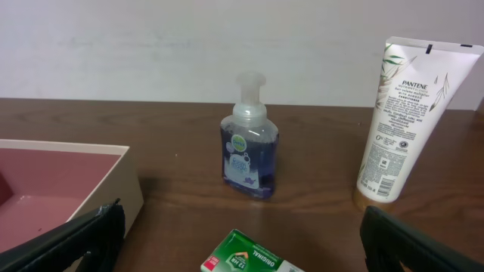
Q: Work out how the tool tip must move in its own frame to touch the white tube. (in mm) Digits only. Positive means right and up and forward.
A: 176, 34, 166
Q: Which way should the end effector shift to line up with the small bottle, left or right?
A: right
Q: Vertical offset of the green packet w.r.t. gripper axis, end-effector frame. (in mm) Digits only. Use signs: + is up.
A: -132
